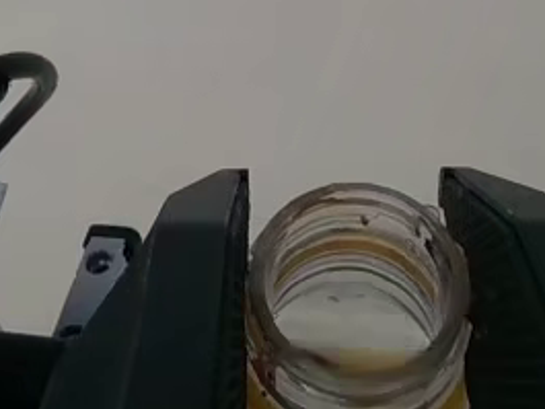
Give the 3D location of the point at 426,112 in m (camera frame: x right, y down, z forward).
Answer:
(0.077, -0.046, 0.402)

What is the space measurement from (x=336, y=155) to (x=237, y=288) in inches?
12.63

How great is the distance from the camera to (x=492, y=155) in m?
0.38

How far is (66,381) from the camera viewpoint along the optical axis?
65 mm

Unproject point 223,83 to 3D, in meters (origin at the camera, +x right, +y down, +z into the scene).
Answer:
(-0.026, -0.066, 0.443)

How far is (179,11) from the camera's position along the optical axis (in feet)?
1.64

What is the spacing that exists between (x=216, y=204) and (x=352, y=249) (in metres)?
0.02

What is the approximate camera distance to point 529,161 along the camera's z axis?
0.37 m

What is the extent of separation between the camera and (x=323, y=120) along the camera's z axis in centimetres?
41.0

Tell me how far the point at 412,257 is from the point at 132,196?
0.31 meters

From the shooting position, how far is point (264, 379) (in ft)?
0.28

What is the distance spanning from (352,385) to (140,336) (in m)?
0.03

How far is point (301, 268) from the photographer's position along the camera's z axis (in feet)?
0.31

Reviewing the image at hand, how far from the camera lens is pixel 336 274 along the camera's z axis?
9.5 centimetres

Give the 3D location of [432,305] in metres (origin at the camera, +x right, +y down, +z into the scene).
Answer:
(0.017, 0.011, 0.088)

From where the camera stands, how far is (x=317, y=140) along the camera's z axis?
40.1cm
